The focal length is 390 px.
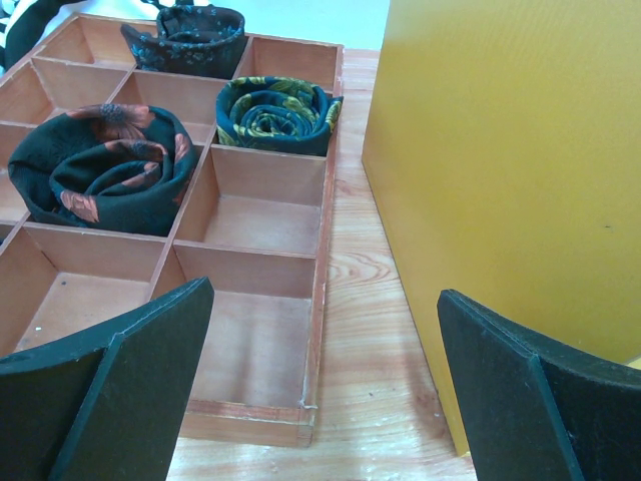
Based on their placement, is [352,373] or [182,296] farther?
[352,373]

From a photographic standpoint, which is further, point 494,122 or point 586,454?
point 494,122

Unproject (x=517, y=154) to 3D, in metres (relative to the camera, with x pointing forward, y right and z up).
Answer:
(0.140, 0.069, 0.032)

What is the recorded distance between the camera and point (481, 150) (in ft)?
0.532

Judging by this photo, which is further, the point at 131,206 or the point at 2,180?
the point at 2,180

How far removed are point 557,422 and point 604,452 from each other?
1.1cm

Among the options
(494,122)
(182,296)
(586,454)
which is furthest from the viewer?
(494,122)

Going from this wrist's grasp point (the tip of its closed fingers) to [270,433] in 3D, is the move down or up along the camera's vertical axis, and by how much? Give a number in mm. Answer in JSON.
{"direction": "down", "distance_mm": 70}

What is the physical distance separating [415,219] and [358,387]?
4.07 inches

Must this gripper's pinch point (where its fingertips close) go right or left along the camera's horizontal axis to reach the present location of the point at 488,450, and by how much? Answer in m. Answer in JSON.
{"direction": "right", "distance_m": 0.044}

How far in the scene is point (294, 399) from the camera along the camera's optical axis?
21.5cm

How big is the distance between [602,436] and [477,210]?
0.117m

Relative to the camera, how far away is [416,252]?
0.781 ft

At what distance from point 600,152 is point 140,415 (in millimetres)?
138

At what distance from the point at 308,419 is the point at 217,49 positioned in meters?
0.290

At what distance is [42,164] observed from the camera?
0.219 meters

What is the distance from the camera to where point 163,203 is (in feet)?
0.734

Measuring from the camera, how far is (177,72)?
12.66 inches

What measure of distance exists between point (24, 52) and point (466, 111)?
1.213 ft

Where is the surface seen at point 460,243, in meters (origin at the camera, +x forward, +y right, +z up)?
(0.184, 0.063, 0.001)

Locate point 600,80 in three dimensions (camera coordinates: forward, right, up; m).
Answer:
(0.105, 0.075, 0.044)

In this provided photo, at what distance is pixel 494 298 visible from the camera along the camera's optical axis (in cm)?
16.0

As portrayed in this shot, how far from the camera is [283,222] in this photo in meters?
0.292

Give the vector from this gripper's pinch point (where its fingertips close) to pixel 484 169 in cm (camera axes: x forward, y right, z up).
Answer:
(1.1, 6.6, 4.9)

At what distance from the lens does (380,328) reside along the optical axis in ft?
0.809

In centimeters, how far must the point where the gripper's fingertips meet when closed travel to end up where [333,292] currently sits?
11.2

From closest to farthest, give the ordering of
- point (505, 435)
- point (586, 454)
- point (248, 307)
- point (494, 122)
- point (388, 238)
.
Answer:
point (586, 454)
point (505, 435)
point (494, 122)
point (248, 307)
point (388, 238)
